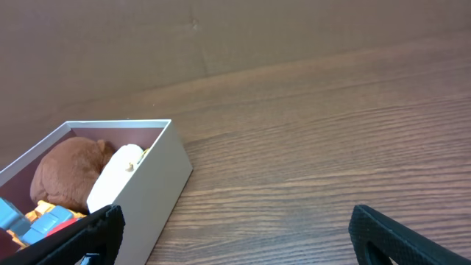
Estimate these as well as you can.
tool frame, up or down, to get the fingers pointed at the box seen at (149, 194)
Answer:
down
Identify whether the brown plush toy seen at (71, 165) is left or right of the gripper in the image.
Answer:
left
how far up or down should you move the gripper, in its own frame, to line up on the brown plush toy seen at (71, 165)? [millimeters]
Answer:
down 93 millimeters
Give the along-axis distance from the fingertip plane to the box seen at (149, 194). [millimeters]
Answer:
137 millimeters
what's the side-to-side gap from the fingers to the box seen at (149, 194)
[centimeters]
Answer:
left 9.3 centimeters
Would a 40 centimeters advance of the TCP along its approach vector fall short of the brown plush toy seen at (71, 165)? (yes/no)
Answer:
no
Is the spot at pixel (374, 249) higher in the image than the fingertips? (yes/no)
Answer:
no
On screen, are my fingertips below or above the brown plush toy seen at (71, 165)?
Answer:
below
